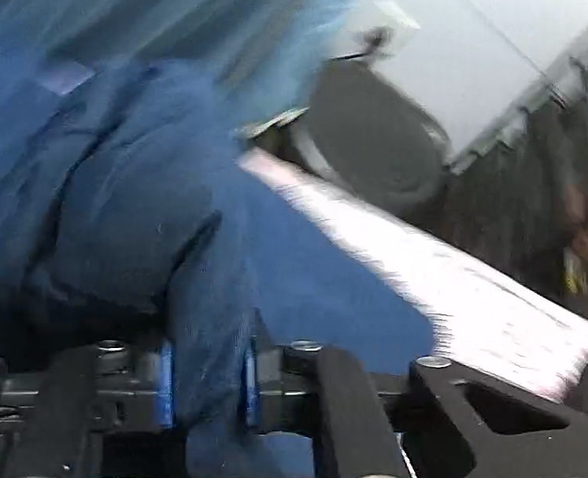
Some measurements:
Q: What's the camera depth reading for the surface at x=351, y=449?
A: Approximately 2.8 in
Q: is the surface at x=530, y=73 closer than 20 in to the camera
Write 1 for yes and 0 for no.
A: 0
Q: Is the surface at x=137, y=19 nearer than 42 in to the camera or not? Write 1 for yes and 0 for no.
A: 1
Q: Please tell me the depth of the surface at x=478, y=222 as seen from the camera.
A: Approximately 38.7 in
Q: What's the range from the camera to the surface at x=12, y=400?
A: Approximately 3.2 in
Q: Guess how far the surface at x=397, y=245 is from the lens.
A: Approximately 13.8 in
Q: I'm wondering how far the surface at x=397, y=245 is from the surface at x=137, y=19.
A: Approximately 16.4 in
